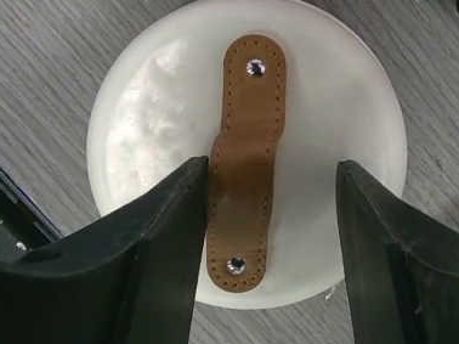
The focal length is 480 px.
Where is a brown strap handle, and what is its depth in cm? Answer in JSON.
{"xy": [254, 63], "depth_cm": 14.3}
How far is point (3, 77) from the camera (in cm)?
17.2
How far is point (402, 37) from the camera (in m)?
0.168
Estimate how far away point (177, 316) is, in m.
0.106
